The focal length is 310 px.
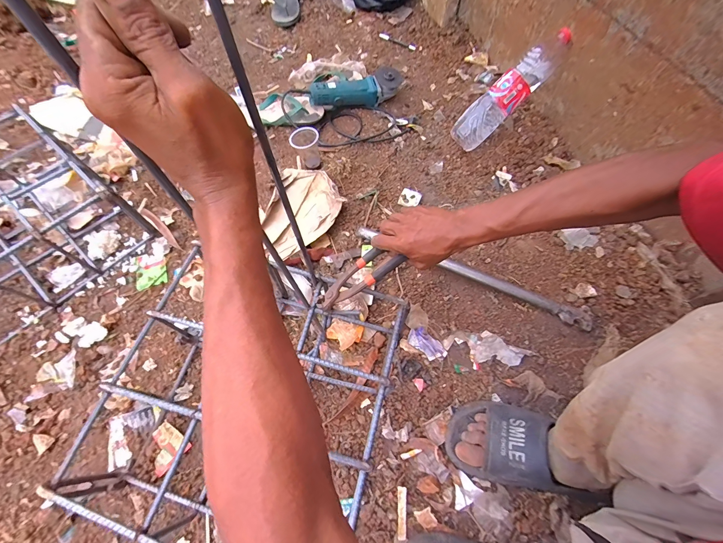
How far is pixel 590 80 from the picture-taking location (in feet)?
2.286

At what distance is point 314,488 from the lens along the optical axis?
0.188 metres

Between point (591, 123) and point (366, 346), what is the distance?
74.1 centimetres

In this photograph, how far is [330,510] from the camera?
0.192 metres

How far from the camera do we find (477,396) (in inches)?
22.18

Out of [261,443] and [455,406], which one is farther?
[455,406]

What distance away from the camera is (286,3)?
112.6 centimetres

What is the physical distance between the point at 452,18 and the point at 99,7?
123.3 cm

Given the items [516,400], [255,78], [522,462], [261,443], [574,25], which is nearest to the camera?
[261,443]

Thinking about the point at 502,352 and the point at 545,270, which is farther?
the point at 545,270

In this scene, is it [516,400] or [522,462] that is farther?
[516,400]

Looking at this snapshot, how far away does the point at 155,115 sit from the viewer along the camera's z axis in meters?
0.161

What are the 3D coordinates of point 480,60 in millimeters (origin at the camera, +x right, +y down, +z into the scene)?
(370, -657, 961)

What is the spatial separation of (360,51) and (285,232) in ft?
2.441

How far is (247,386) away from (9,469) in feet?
2.218

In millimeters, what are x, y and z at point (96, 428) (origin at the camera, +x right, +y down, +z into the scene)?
(-466, 275, 543)

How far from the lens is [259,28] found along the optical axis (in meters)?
1.142

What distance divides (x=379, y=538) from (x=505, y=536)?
7.50 inches

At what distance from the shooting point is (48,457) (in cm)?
52.1

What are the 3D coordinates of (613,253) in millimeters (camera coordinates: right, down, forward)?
(536, -39, 657)

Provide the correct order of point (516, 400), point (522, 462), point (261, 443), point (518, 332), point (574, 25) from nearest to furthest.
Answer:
1. point (261, 443)
2. point (522, 462)
3. point (516, 400)
4. point (518, 332)
5. point (574, 25)

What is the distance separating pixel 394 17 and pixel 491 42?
397mm

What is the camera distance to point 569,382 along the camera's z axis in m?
0.558
